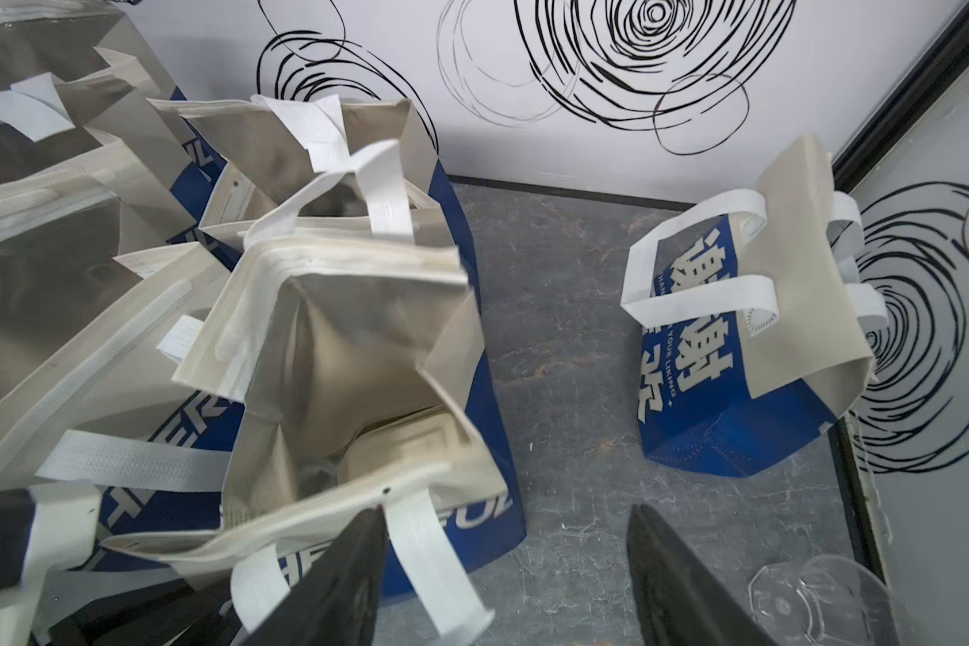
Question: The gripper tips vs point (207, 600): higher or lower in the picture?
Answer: In the picture, the gripper tips appear higher than point (207, 600).

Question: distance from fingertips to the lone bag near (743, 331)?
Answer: The lone bag near (743, 331) is 27.3cm away.

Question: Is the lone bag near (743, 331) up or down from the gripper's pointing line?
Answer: Move down.

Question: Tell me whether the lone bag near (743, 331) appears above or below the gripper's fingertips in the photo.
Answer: In the photo, the lone bag near (743, 331) is above the gripper's fingertips.

